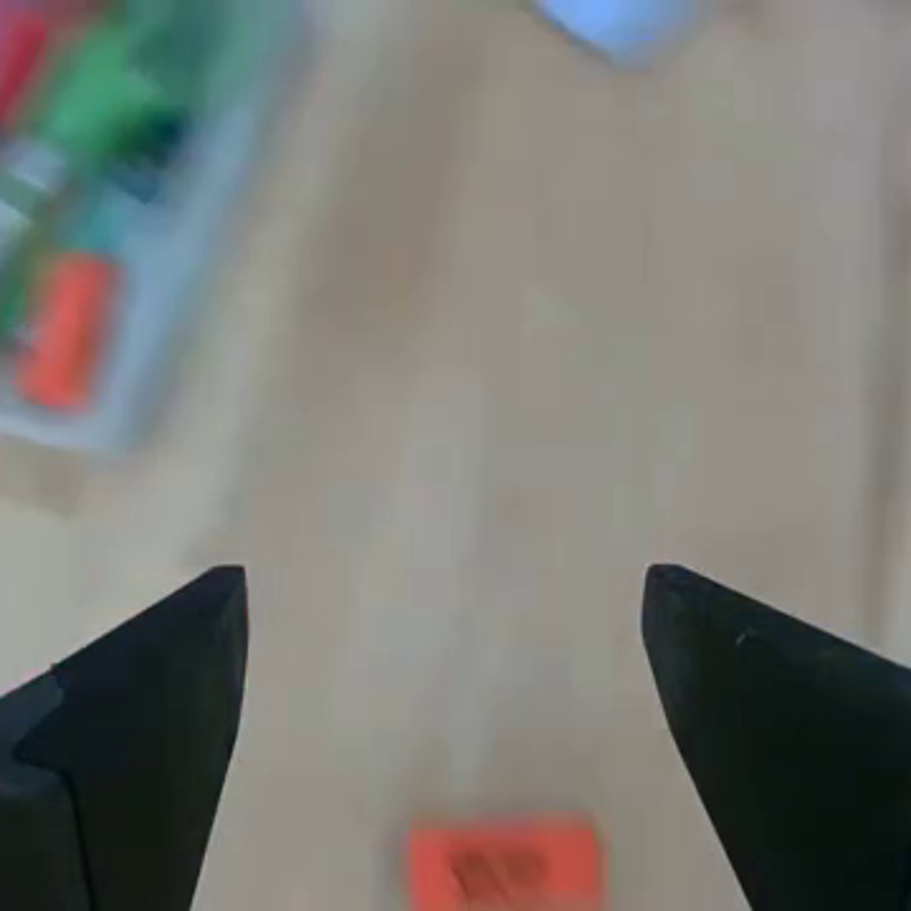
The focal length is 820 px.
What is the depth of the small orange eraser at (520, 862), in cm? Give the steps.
Actual size ≈ 5.1 cm
Endpoints: (406, 862), (606, 862)
Apparent size = 606 - 406 = 200 px
Depth = focal length × actual size / apparent size = 820 × 5.1 / 200 = 20.9 cm
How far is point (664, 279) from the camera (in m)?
0.266
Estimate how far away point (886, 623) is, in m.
0.226
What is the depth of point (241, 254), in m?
0.280
